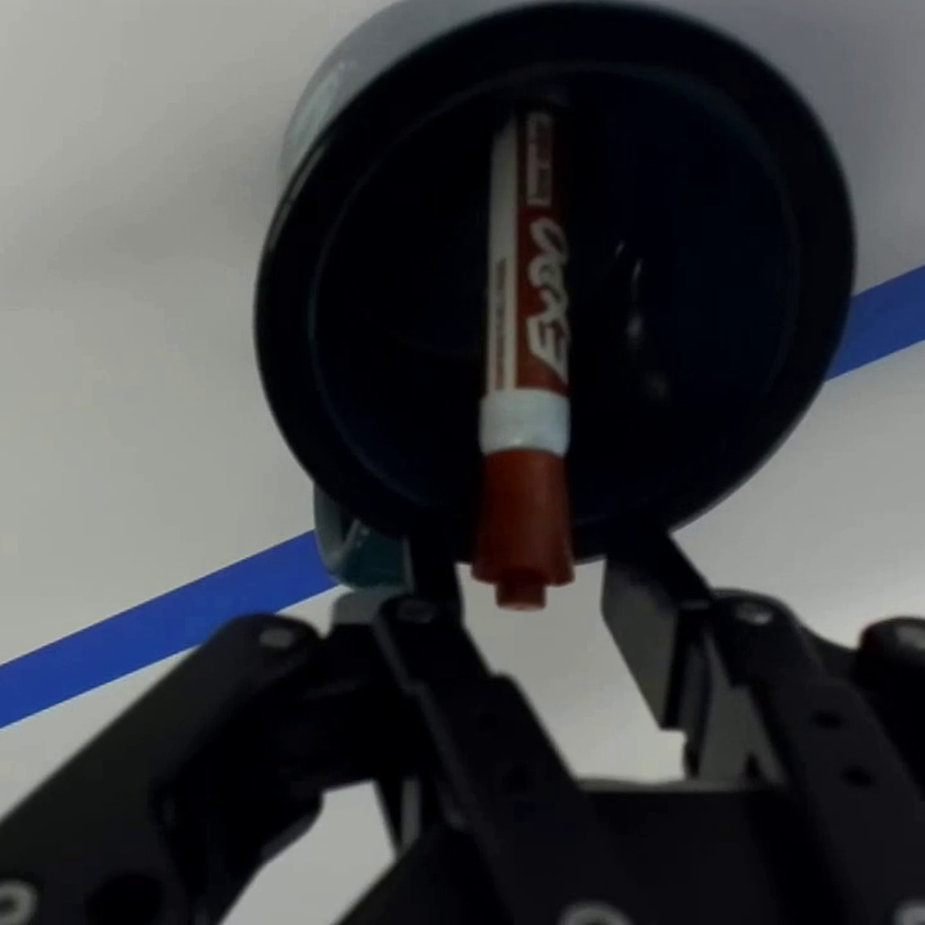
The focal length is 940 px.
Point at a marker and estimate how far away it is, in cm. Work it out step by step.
Pixel: (528, 307)
Edge pixels: (523, 114), (523, 609)
Span in pixels = 609 - 114 = 495 px
Physical span ≈ 10.2 cm
Distance = focal length · physical span / span in pixels = 940 · 10.2 / 495 = 19.4 cm
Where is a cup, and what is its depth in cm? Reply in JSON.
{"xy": [822, 256], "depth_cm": 16.2}
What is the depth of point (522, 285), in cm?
18.5
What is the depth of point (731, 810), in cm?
9.3
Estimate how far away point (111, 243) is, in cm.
24.2
